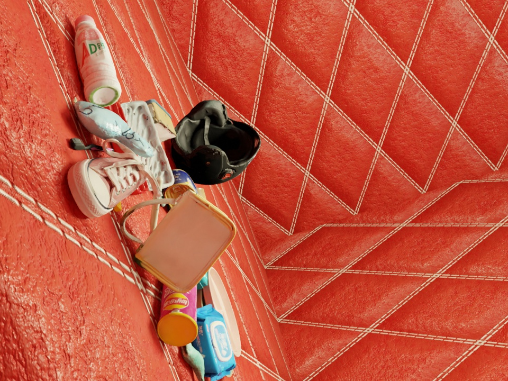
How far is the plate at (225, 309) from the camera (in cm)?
123.0
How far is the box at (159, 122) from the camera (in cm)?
117.0
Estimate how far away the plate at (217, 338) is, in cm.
120.7
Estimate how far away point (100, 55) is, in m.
0.89
